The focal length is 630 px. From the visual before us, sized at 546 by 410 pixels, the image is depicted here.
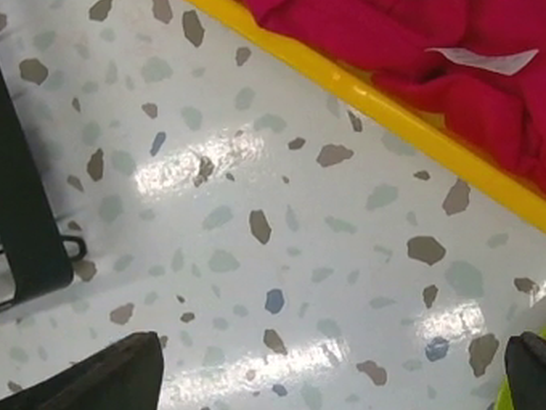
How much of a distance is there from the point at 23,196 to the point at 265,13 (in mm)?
189

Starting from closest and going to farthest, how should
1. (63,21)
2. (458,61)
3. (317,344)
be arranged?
(458,61), (317,344), (63,21)

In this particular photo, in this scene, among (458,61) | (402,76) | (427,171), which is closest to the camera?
(458,61)

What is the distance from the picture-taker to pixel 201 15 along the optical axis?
1.233 feet

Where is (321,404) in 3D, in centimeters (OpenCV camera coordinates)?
(3.0, 12.2, 37.8)

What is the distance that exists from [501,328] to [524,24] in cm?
16.1

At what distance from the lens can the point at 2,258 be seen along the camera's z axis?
44.8 cm

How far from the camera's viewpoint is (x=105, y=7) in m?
0.397

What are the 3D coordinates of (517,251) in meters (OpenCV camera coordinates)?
(0.132, 0.025, 0.328)

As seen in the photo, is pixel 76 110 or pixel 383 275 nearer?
pixel 383 275

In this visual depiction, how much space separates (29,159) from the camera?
0.400 metres

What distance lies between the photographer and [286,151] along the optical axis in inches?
14.47

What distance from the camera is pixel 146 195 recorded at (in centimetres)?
40.3

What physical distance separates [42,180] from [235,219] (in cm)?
13.6

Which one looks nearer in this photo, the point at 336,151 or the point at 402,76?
the point at 402,76

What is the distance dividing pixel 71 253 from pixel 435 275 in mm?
236

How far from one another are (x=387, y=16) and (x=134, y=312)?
248 mm

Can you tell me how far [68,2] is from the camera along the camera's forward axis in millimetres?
405

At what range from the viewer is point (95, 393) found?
0.110 meters

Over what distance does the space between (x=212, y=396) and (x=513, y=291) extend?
20.0 centimetres

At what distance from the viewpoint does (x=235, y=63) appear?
37.2cm

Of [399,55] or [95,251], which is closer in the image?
[399,55]

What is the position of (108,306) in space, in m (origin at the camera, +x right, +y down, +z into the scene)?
(-0.107, 0.067, 0.423)
